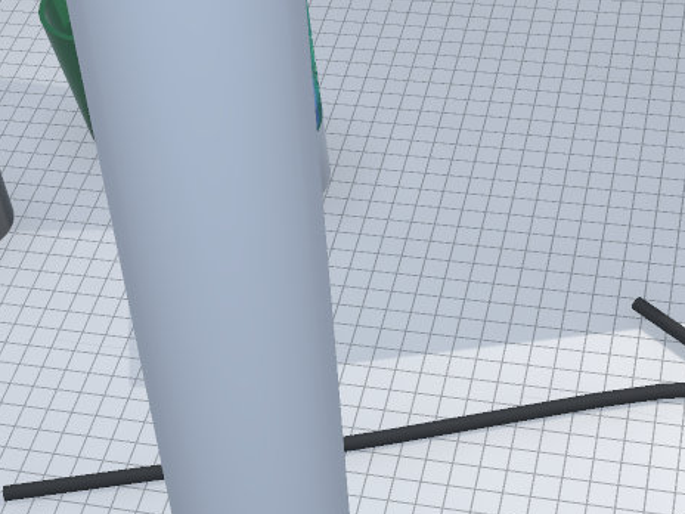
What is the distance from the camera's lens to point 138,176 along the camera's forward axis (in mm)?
295

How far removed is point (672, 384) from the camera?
2.395ft

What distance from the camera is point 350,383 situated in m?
0.757

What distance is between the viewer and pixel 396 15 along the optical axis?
3.089 feet

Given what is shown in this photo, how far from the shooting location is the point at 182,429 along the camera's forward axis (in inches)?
13.61

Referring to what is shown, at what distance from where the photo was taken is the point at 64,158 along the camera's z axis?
2.898ft

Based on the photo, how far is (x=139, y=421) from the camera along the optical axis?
2.472ft
